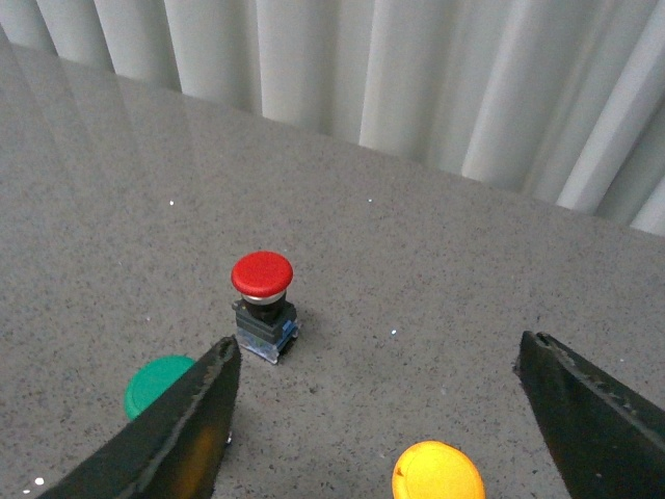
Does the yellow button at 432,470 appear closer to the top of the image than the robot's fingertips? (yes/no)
No.
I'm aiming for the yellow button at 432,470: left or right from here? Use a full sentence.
To grasp the yellow button at 432,470, the jaws have to slide right.
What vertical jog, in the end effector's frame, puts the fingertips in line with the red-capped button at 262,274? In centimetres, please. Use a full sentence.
The TCP, moving up or down in the gripper frame to center on the red-capped button at 262,274, needs to go 6.9 cm down.
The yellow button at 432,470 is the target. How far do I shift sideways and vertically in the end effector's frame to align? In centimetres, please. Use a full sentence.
In the gripper frame, pointing the fingers straight at the yellow button at 432,470 calls for a shift of 3.5 cm right and 9.8 cm down.
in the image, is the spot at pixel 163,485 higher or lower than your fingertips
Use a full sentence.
The spot at pixel 163,485 is lower in the image.
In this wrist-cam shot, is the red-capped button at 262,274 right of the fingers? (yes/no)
no
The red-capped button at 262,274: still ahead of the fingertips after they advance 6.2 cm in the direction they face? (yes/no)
yes
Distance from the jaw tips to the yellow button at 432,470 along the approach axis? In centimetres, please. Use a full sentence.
For the fingertips to be even with the yellow button at 432,470, the arm must advance 3.0 cm.
